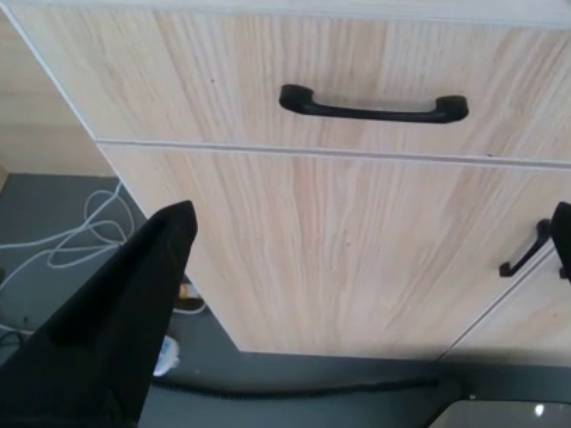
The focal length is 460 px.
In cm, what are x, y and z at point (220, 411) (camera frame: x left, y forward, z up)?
(12.4, 93.5, -39.2)

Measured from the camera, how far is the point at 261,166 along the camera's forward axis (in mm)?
387

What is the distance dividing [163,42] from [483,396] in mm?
897

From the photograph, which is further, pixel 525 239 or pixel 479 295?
pixel 479 295

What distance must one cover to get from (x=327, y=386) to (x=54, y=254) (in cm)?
66.2

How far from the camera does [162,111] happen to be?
1.125 feet

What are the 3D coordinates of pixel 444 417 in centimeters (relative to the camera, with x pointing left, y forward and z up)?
(-26.5, 74.3, -34.0)

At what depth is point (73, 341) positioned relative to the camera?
3.48 inches

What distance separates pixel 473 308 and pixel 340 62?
0.477 meters

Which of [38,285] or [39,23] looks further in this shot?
[38,285]

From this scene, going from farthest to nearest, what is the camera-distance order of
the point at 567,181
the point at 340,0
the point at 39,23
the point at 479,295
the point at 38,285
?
the point at 38,285 → the point at 479,295 → the point at 567,181 → the point at 39,23 → the point at 340,0

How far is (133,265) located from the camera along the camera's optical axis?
0.342 ft

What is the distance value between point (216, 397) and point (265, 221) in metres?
0.613

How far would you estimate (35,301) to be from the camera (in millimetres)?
1050

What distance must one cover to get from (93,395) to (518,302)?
2.092ft

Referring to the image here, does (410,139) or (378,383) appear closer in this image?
(410,139)

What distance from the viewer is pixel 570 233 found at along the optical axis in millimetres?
113

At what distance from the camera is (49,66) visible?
1.040 ft

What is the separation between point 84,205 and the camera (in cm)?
114.6

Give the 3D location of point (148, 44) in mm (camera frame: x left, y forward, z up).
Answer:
(79, 292, 100)

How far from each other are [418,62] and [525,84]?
2.85 inches

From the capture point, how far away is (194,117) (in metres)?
0.344

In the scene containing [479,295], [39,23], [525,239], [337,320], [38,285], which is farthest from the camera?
[38,285]
